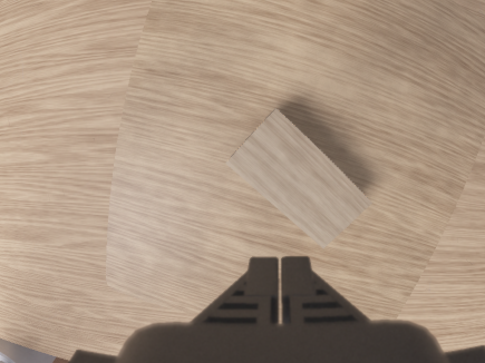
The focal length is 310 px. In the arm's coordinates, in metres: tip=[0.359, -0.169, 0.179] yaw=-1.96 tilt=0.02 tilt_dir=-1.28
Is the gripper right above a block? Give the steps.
Block: pixel (298, 178)
Going straight down, the gripper lands at: (277, 191)
Gap right in the image ≈ 0.014 m
Gap up in the image ≈ 0.008 m
Image right, in the arm's axes = (cos(yaw), sin(yaw)) = (cos(-1.96), sin(-1.96)) = (-0.379, -0.925)
Image up, in the arm's axes = (-sin(yaw), cos(yaw)) = (0.925, -0.379)
Move = gap right · image right + gap up · image up = 0.014 · (-0.379, -0.925) + 0.008 · (0.925, -0.379) = (0.002, -0.016) m
Target = tip + move = (0.359, -0.169) + (0.002, -0.016) = (0.361, -0.185) m
Length of the move = √(0.002² + (-0.016)²) = 0.016 m
Lined up (within 0.02 m)? 0.016 < 0.02, so yes
